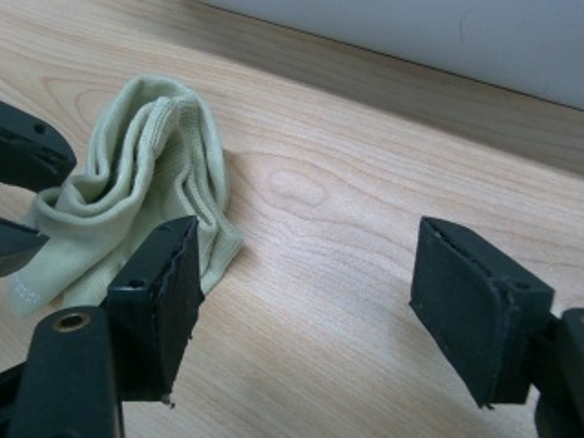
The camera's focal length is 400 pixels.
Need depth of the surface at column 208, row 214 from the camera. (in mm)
Roughly 134 millimeters.
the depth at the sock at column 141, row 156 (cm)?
Roughly 10.8 centimeters.
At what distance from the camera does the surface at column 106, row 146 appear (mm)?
Roughly 114 millimeters.
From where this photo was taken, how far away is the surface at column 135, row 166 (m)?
Roughly 0.110 meters.
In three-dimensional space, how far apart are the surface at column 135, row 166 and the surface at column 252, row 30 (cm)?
Roughly 11.4 centimeters.
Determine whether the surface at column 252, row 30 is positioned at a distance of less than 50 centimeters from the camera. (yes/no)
Yes.
